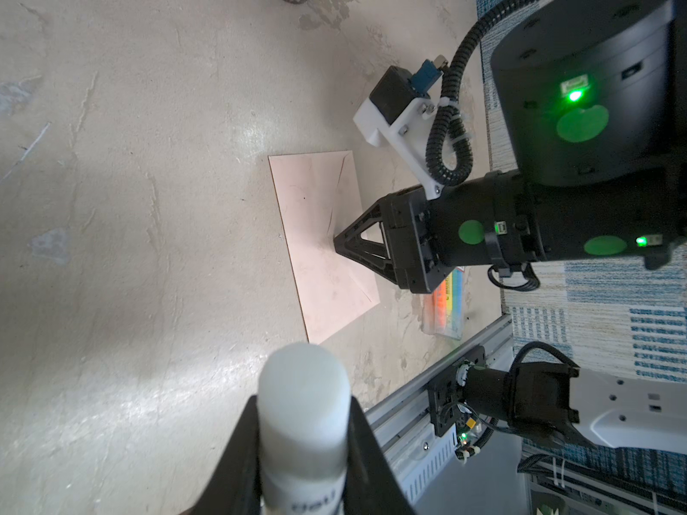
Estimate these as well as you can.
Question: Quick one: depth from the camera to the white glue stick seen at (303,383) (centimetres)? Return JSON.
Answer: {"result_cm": 7.0}

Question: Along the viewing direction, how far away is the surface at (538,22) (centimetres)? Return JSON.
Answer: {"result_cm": 14.9}

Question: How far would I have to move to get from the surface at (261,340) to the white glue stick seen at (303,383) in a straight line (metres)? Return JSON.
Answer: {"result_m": 0.164}

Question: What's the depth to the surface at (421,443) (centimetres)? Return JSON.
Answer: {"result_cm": 39.5}

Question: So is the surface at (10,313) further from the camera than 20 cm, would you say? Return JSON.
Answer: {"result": false}

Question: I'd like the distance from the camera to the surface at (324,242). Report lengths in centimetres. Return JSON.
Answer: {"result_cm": 27.7}

